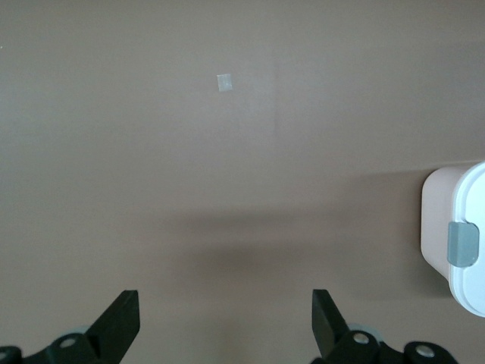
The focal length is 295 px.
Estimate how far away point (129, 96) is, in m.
0.55
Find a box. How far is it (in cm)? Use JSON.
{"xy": [461, 243], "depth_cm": 42.2}
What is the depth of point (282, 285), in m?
0.61
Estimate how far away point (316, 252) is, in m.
0.60
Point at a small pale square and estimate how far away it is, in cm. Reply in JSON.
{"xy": [224, 83], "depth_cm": 54.1}
